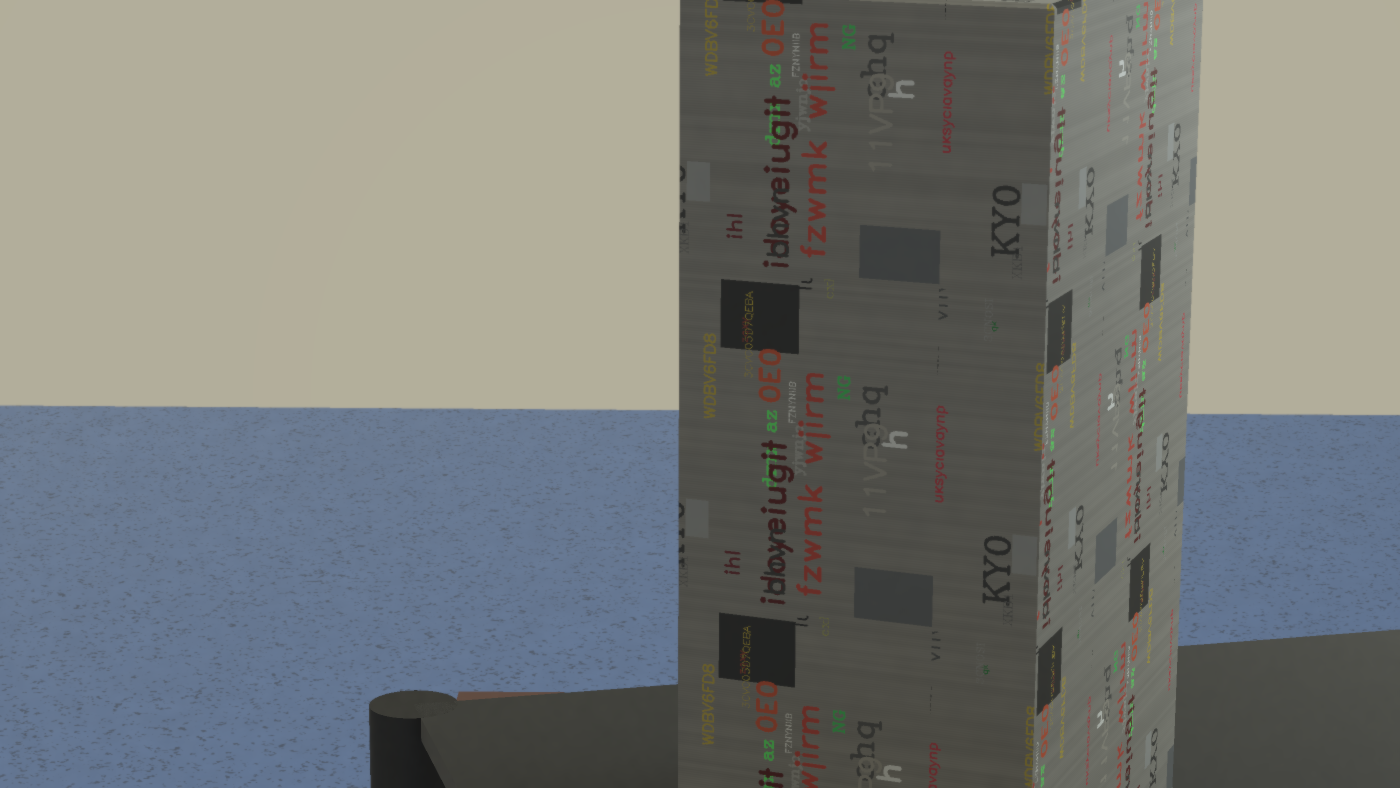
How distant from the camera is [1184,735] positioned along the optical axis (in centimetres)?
67.7

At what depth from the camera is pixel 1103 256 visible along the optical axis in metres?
0.544

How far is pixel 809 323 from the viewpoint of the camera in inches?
20.89

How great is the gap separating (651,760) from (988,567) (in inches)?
6.01

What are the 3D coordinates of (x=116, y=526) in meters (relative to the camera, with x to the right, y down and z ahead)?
(-0.808, 0.183, 4.358)

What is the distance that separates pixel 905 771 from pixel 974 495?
2.02 inches

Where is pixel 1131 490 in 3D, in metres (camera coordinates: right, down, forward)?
(0.079, 0.018, 0.577)

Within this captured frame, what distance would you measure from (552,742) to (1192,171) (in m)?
0.185

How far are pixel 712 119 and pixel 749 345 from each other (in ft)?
0.128

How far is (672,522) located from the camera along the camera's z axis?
14.406ft

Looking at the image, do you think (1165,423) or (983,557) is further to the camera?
(1165,423)

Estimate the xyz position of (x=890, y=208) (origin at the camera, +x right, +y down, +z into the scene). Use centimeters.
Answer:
(3.2, -3.1, 52.1)

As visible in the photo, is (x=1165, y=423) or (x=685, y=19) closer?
(x=685, y=19)

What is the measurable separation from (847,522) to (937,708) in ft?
0.115

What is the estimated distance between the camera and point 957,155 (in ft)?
1.688

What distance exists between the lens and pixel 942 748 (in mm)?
537

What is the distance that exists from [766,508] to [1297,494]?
161.69 inches

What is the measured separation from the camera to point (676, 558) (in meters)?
4.211

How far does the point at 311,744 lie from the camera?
3.470 m

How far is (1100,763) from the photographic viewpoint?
0.574 meters

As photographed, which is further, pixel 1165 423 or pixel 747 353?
pixel 1165 423
